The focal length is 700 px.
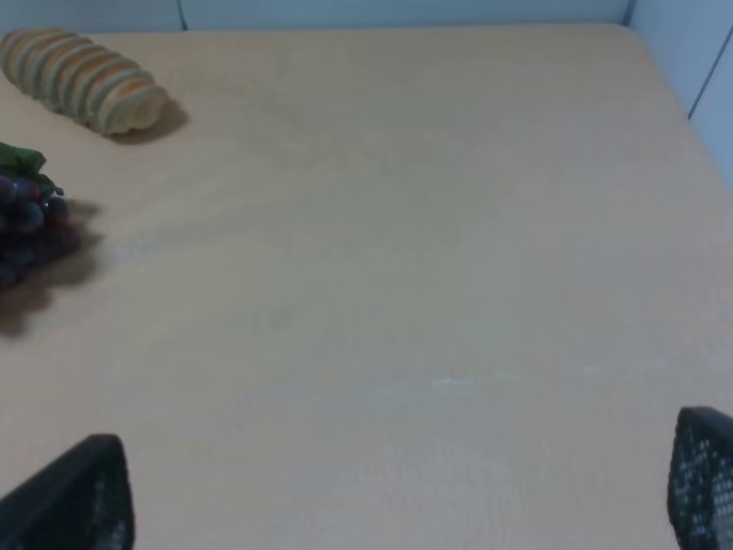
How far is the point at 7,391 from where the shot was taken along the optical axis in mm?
392

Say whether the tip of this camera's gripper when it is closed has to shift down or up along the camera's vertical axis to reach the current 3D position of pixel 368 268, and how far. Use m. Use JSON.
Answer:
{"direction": "up", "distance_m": 0.035}

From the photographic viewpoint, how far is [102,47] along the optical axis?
538 mm

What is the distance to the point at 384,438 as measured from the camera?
0.381 m

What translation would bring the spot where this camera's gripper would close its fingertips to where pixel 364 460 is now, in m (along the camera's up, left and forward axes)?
(-0.068, 0.005, 0.252)

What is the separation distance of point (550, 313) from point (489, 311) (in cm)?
3.8

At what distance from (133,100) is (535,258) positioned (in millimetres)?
312

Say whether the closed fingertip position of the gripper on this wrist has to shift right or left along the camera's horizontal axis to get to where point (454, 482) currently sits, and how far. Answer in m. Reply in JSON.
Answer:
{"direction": "right", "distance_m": 0.042}

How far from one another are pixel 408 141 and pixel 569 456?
0.281 meters

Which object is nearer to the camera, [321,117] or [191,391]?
[191,391]

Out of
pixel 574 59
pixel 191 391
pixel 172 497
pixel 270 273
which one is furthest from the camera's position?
pixel 574 59

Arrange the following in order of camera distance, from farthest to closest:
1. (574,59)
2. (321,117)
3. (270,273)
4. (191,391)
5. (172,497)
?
(574,59) → (321,117) → (270,273) → (191,391) → (172,497)

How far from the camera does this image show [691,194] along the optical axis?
527 mm

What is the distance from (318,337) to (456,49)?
1.154 feet

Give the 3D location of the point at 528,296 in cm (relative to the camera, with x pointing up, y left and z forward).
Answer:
(-1.3, -10.3, 45.3)

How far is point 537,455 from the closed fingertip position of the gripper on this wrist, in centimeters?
28.1

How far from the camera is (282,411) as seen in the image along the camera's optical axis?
0.389m

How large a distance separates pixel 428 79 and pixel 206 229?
0.254 meters

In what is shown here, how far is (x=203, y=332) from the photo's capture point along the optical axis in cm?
42.3

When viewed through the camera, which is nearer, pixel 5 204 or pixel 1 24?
pixel 5 204

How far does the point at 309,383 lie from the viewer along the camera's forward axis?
402 millimetres

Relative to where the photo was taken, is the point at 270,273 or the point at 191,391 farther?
the point at 270,273

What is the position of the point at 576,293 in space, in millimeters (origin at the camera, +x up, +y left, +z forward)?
(-12, -135, 456)

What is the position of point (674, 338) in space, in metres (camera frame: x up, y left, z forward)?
(-0.039, -0.188, 0.435)

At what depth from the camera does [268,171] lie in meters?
0.525

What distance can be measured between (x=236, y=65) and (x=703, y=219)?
0.401 meters

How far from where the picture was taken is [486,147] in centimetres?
55.4
